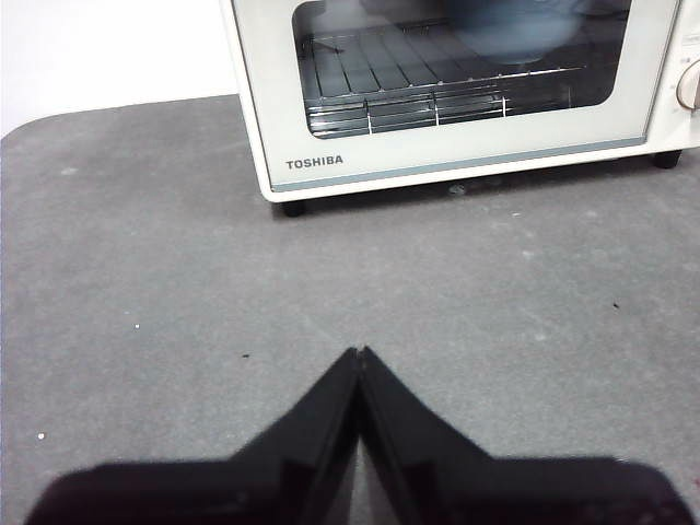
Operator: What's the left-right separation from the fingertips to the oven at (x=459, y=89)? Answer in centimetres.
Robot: 7.0 cm right
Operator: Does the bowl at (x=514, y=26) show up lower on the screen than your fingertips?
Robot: no
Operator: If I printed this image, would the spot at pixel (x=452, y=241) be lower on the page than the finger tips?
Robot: no
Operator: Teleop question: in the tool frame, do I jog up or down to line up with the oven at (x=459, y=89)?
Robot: up
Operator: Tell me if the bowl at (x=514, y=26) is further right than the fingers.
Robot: yes
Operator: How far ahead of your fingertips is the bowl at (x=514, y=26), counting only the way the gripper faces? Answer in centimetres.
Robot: 25.9 cm
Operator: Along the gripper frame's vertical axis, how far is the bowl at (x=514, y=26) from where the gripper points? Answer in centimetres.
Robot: 10.2 cm up
